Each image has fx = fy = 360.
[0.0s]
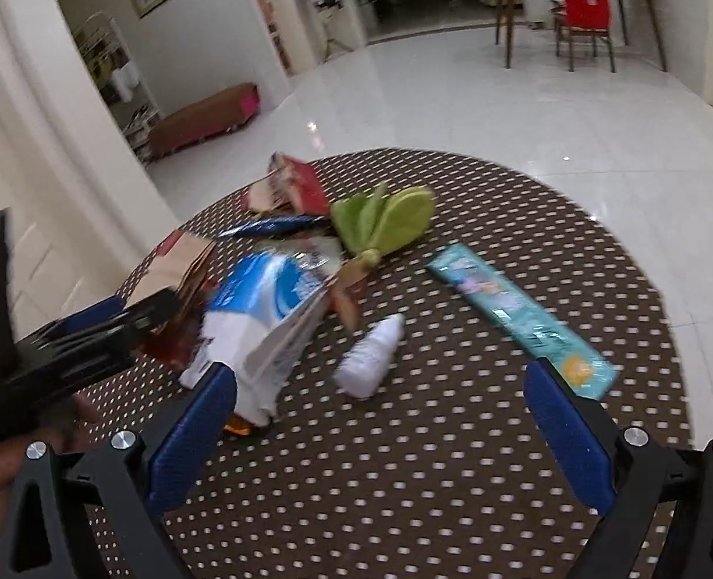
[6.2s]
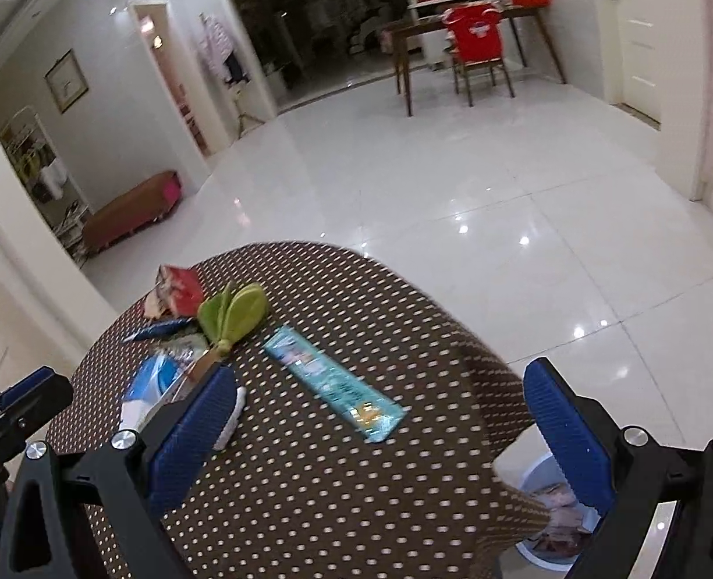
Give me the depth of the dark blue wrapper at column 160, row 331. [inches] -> 14.1 inches
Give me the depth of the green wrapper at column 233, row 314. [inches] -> 12.7 inches
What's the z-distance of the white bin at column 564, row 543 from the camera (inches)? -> 20.5 inches
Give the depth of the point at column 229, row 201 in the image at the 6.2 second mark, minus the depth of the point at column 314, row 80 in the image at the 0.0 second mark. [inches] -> -28.0 inches
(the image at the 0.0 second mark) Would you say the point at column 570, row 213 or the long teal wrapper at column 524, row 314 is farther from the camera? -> the point at column 570, row 213
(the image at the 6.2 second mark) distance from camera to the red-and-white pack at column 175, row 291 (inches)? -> 15.2 inches
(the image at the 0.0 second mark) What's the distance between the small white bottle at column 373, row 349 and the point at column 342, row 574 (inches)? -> 5.1 inches
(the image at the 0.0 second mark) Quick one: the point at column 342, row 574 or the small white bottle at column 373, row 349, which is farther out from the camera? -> the small white bottle at column 373, row 349
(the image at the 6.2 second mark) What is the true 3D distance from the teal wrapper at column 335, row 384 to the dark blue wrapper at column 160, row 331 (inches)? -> 8.9 inches
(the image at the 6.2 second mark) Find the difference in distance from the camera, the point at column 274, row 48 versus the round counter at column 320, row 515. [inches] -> 161.8 inches
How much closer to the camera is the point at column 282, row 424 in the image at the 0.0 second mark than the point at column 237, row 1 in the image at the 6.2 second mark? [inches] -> 127.4 inches
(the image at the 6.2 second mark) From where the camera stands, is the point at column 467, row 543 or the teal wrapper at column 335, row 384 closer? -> the point at column 467, row 543
